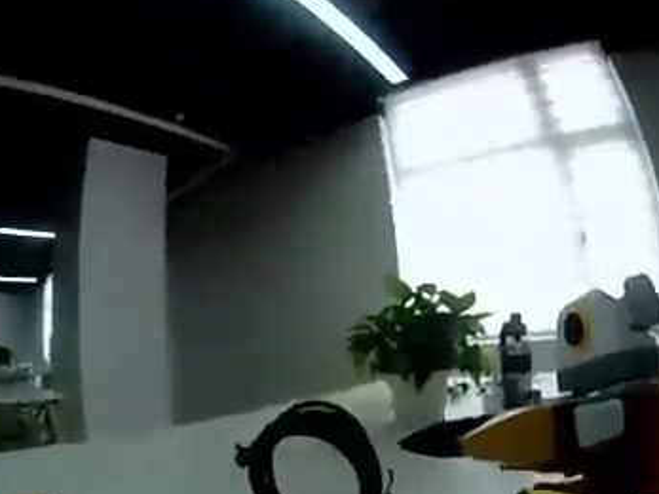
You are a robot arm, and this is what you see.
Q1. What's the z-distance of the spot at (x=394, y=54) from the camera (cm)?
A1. 233

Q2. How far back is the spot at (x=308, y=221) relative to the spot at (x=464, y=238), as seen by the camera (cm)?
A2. 68

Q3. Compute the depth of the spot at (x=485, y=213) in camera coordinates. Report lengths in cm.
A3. 232

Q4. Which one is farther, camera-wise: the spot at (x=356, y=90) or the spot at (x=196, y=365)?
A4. spot at (x=196, y=365)

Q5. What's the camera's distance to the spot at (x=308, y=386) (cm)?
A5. 284

